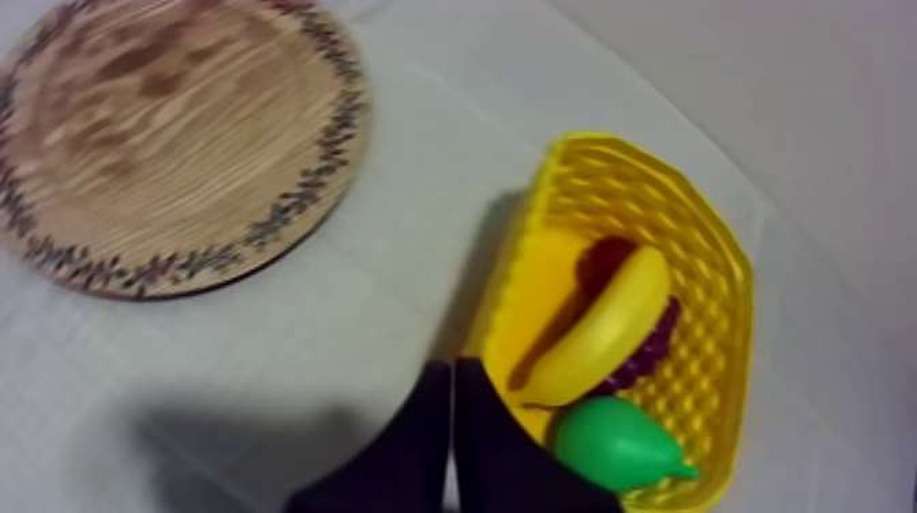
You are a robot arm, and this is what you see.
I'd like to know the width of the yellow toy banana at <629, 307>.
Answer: 3cm
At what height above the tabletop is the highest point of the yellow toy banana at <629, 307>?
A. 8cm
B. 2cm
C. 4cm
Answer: A
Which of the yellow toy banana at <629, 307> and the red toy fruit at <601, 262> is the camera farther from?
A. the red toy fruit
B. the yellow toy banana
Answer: A
